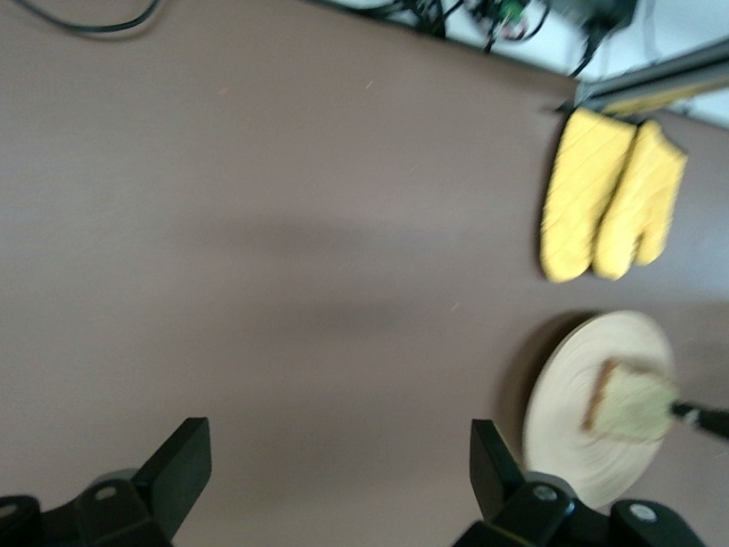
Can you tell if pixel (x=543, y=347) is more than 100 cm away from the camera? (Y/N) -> N.
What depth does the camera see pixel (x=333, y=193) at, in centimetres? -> 48.0 cm.
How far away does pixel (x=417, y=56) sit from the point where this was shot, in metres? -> 0.501 m.
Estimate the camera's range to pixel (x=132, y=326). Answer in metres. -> 0.416 m.
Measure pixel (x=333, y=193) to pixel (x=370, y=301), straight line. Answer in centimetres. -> 13.0 cm.
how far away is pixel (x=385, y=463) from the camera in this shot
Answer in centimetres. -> 55.0 cm.
